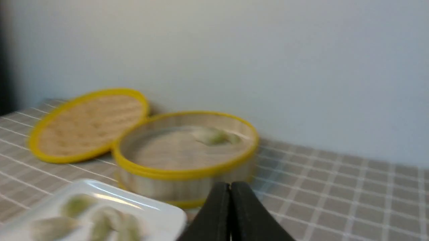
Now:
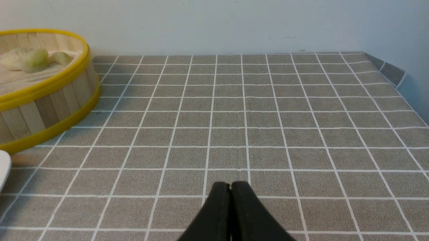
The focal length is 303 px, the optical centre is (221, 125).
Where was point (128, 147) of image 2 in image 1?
hidden
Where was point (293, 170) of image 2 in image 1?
out of view
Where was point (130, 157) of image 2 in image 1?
hidden
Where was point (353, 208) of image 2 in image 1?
out of view
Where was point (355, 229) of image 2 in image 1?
out of view
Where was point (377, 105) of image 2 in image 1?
out of view
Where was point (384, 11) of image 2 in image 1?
out of view
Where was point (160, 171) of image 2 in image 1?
hidden
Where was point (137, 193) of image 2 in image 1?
out of view
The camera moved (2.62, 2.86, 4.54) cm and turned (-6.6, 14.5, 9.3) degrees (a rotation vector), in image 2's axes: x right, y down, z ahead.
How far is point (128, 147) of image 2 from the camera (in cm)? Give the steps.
Match in image 1: hidden, so can't triangulate
Depth ≈ 37.9 cm
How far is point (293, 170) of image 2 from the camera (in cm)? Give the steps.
Match in image 1: out of view, so can't triangulate
Depth ≈ 34.3 cm
